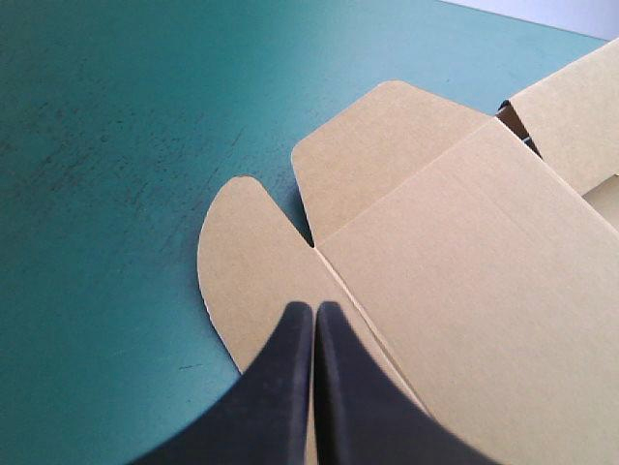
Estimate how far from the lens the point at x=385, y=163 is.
403 mm.

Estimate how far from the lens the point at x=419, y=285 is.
363 mm.

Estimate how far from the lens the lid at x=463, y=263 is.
360 mm.

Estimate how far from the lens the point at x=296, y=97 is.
516 mm.

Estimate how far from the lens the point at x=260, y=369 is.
86 mm.

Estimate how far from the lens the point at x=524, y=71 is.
562 mm.

